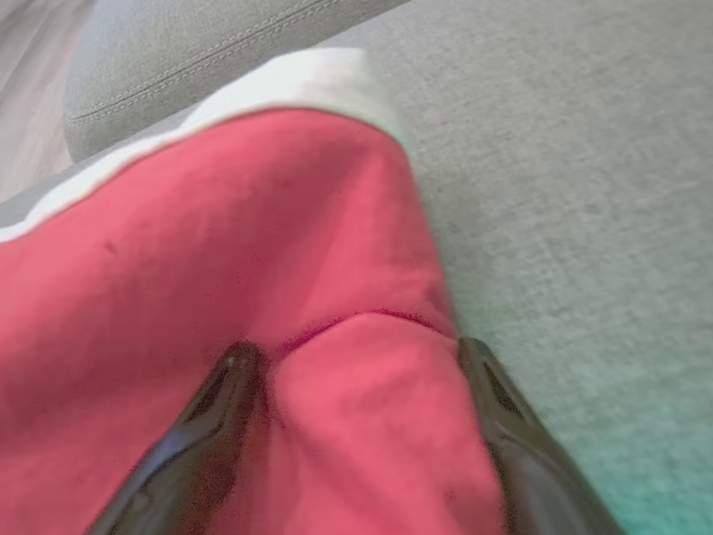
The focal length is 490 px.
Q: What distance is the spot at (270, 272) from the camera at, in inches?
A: approx. 3.9 inches
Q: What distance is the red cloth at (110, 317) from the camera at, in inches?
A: approx. 3.5 inches
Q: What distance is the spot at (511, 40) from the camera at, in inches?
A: approx. 6.7 inches
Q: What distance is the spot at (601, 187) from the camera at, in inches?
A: approx. 4.5 inches
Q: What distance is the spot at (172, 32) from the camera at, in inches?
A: approx. 15.5 inches
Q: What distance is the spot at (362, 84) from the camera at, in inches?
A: approx. 4.5 inches
